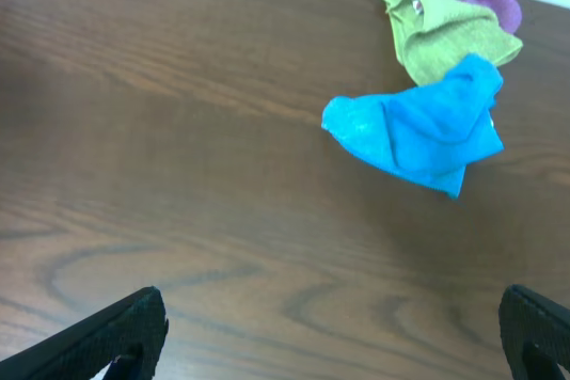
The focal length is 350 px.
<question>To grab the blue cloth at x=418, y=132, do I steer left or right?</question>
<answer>Right, as far as I can tell.</answer>
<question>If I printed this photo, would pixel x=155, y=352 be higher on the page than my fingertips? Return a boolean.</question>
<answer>False.</answer>
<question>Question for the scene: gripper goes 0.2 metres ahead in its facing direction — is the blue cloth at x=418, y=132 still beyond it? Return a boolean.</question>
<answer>True</answer>
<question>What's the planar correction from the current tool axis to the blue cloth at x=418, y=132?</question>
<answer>Go 0.110 metres to the right and 0.045 metres down.</answer>
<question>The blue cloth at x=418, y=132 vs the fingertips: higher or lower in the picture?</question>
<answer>In the picture, the blue cloth at x=418, y=132 appears higher than the fingertips.</answer>
